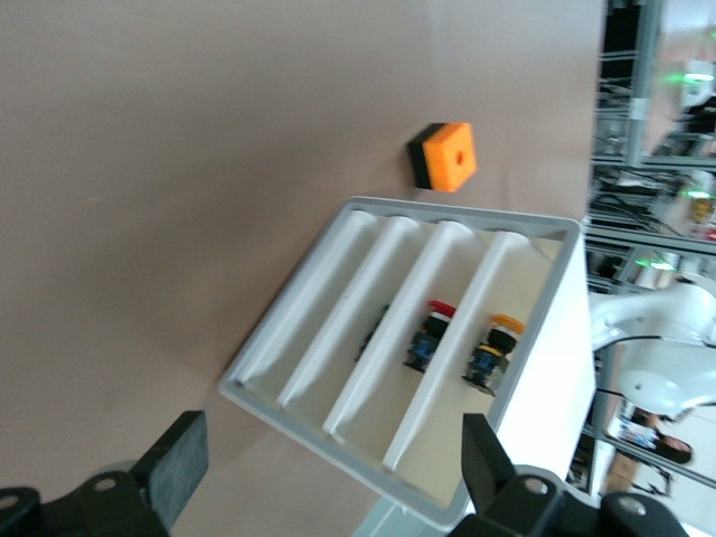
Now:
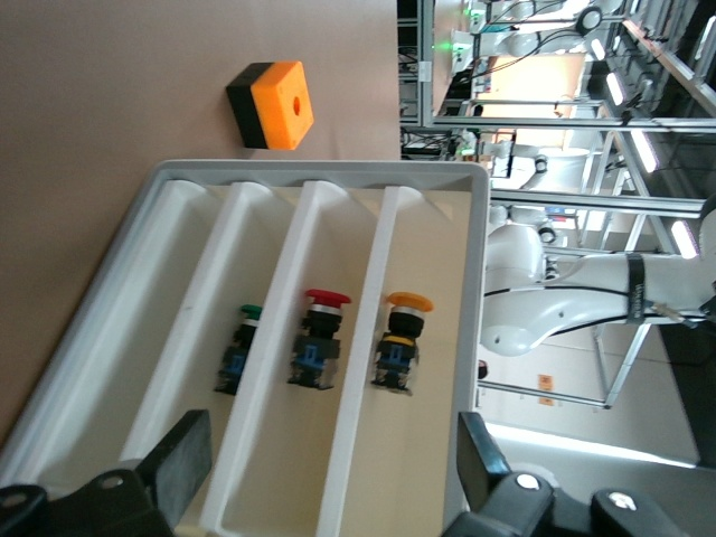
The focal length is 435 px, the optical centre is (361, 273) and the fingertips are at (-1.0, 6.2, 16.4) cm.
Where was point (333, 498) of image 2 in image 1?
[397, 445]
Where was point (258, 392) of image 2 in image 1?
[374, 362]
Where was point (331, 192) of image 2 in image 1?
[460, 231]
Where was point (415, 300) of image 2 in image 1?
[512, 323]
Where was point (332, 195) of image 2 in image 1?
[461, 232]
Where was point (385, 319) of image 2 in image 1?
[484, 332]
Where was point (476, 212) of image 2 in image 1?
[560, 259]
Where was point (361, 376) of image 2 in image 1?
[441, 367]
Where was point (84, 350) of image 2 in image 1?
[283, 312]
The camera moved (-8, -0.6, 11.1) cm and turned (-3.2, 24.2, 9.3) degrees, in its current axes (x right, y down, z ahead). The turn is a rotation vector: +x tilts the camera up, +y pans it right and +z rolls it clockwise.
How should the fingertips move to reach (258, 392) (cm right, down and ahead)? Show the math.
Same point in image 1: (374, 362)
Lens distortion: small
With the camera's turn undone = (374, 362) rotated by (3.2, -24.2, -9.3) degrees = (197, 355)
Shift in x = 197 - 258 = -61 px
Pixels from centre = 197 - 361 = -164 px
Depth = (focal length * move right - pixels from centre * move ahead) / shift = (435 * (-8) - (-164) * 11.1) / (-61) = (-3480 - (-1820.4)) / (-61) = -1659.6 / (-61) = 27.2 cm
Right of the camera = (x - centre x) * depth / focal length = (258 - 361) * 27.2 / 435 = -6.4 cm
Down from the camera = (y - centre y) * depth / focal length = (392 - 273) * 27.2 / 435 = 7.4 cm
Offset = (right, down, depth) - fingertips = (-6.4, 7.4, 27.2) - (-1.0, 6.2, 16.4) = (-5.4, 1.2, 10.8) cm
Between the fingers? no
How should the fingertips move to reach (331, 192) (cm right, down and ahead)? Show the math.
Same point in image 1: (460, 231)
Lens distortion: small
With the camera's turn undone = (460, 231) rotated by (3.2, -24.2, -9.3) degrees = (264, 206)
Shift in x = 264 - 331 = -67 px
Pixels from centre = 264 - 361 = -97 px
Depth = (focal length * move right - pixels from centre * move ahead) / shift = (435 * (-8) - (-97) * 11.1) / (-67) = (-3480 - (-1076.7)) / (-67) = -2403.3 / (-67) = 35.9 cm
Right of the camera = (x - centre x) * depth / focal length = (331 - 361) * 35.9 / 435 = -2.5 cm
Down from the camera = (y - centre y) * depth / focal length = (192 - 273) * 35.9 / 435 = -6.7 cm
Offset = (right, down, depth) - fingertips = (-2.5, -6.7, 35.9) - (-1.0, 6.2, 16.4) = (-1.5, -12.9, 19.5) cm
Between the fingers? no
